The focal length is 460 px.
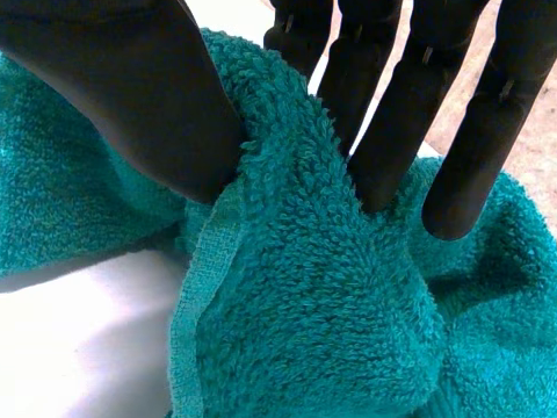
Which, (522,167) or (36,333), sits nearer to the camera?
(36,333)

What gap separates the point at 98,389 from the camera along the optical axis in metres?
0.16

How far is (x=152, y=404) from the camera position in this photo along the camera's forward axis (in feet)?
0.54

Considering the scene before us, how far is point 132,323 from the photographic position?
0.19 metres

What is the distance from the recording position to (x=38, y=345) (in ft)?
0.53

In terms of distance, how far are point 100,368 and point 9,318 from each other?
0.04m

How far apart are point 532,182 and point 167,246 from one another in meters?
0.55

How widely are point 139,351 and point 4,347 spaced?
0.04 metres

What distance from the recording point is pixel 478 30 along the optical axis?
2.032 feet

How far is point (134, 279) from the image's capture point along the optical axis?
20.3 centimetres

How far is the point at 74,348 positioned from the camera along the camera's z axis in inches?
6.60

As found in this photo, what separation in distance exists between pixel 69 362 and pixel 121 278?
0.04 m

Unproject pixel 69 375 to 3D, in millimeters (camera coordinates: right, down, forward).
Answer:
(-72, 57, 159)

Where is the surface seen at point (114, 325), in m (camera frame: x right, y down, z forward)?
(-0.064, 0.046, 0.182)

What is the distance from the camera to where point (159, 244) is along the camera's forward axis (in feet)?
0.73

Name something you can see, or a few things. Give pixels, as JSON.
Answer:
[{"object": "green towel", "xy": [324, 344]}]
